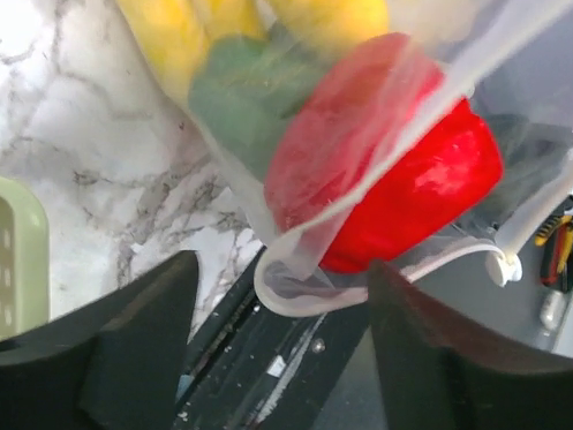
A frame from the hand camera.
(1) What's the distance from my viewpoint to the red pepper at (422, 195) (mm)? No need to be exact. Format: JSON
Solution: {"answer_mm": 157}
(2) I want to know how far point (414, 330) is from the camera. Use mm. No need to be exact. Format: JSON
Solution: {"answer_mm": 85}
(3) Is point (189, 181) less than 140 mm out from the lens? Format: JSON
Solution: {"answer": false}
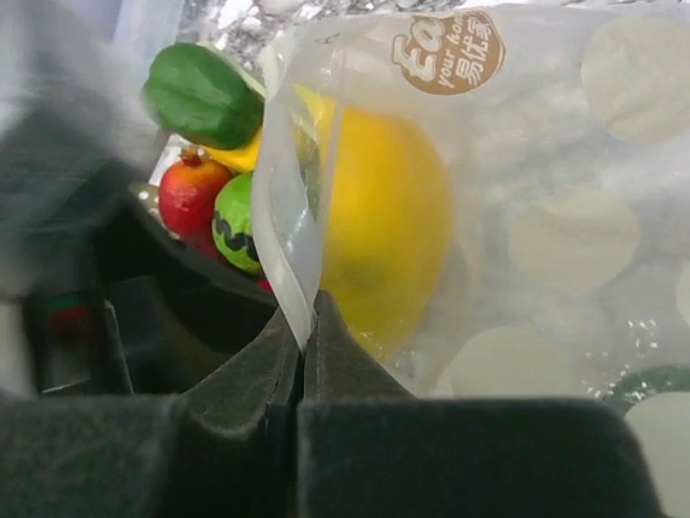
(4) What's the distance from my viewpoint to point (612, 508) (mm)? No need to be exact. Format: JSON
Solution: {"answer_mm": 31}
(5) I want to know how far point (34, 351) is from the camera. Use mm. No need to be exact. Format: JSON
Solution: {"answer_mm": 115}
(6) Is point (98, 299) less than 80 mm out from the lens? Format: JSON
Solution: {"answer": false}
